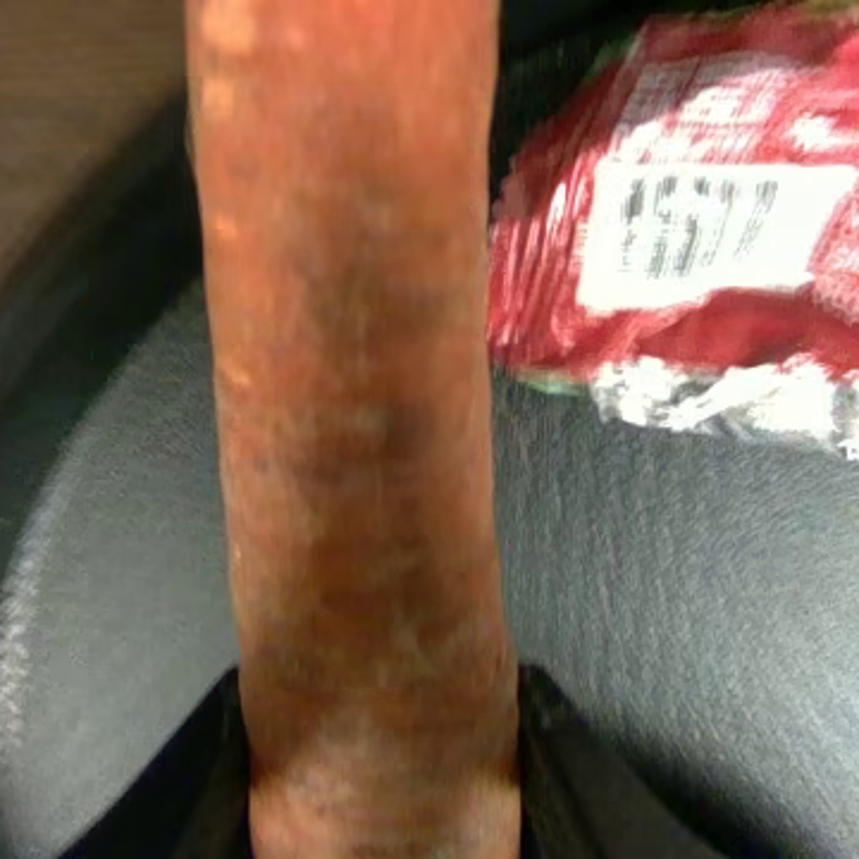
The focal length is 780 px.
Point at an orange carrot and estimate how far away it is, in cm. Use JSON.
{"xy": [349, 406], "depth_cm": 7.3}
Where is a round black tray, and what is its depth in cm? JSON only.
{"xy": [776, 645], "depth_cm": 13.9}
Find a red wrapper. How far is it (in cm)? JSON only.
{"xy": [824, 218], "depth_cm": 9.3}
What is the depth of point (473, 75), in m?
0.072
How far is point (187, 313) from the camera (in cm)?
12.9
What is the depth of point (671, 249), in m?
0.097
